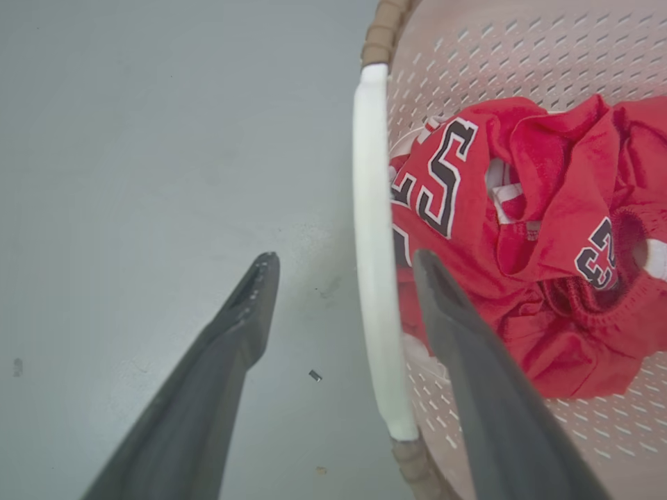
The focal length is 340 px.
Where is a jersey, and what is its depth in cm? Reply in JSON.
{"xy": [574, 207], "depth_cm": 19.6}
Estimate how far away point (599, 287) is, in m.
0.206
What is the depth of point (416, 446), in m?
0.098
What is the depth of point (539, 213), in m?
0.200
